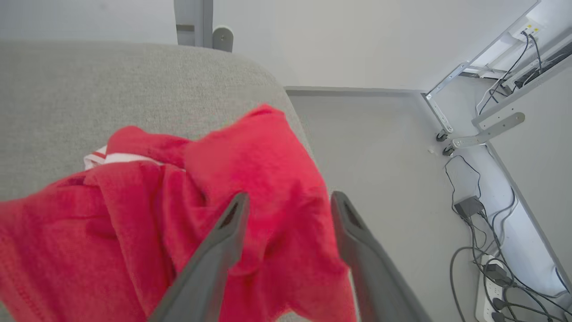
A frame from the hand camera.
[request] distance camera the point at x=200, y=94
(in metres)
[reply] 0.288 metres.
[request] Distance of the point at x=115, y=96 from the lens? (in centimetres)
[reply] 24.5 centimetres.
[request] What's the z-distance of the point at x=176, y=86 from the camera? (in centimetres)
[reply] 28.3 centimetres.
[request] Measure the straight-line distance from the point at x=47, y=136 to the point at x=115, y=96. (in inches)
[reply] 3.0 inches.
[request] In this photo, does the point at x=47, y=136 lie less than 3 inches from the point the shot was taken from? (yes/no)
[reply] No.
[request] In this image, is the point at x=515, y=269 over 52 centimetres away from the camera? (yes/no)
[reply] Yes.
